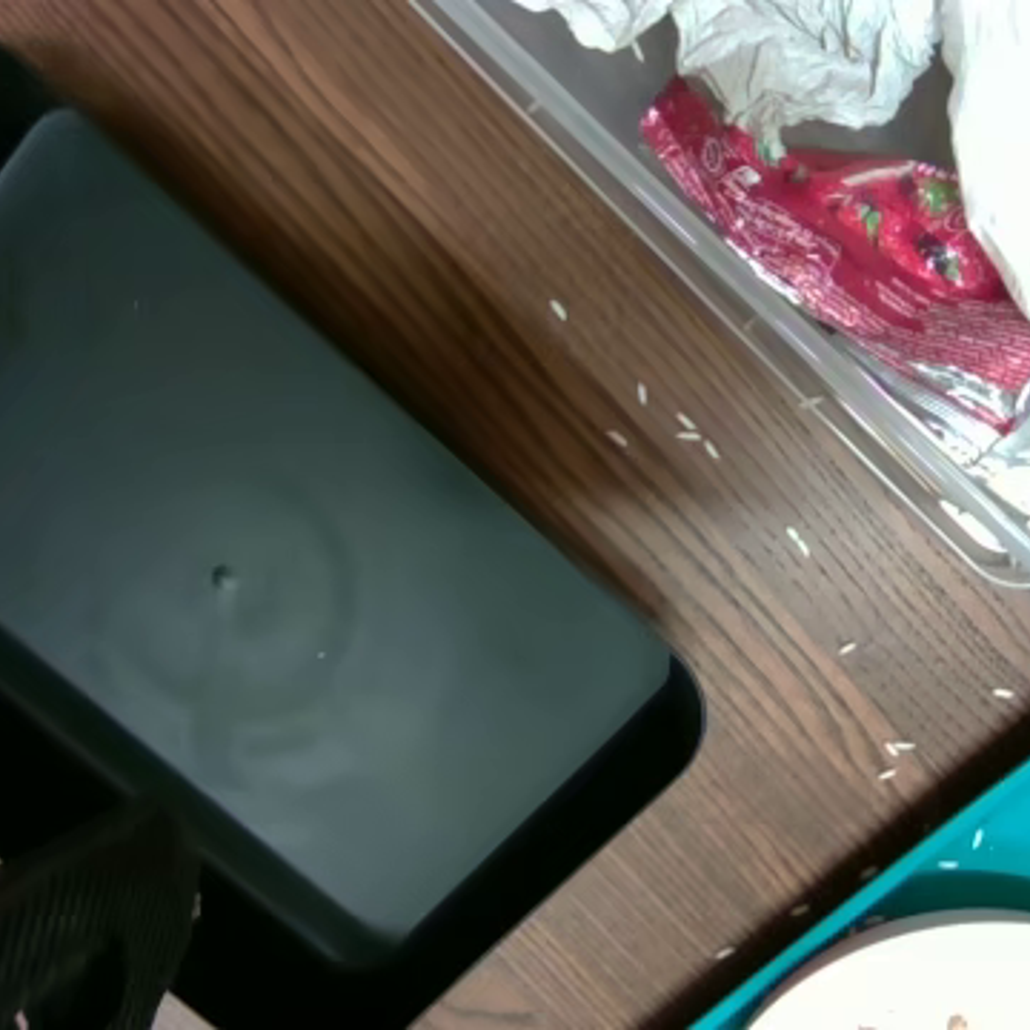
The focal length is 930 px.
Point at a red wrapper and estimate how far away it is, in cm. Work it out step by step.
Pixel: (845, 224)
Edges: (805, 306), (906, 160)
Span in the image = √((906 - 805)² + (306 - 160)²) = 178 px
Real span ≈ 4.6 cm
Depth = focal length × real span / span in the image = 930 × 4.6 / 178 = 24.0 cm
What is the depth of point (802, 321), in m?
0.25
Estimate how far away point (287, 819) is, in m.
0.31
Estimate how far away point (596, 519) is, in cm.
28.7
